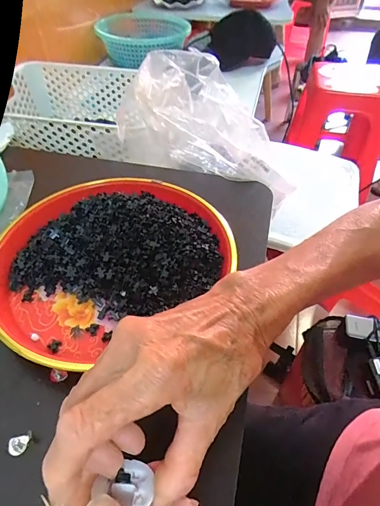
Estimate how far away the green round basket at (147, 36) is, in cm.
96.7
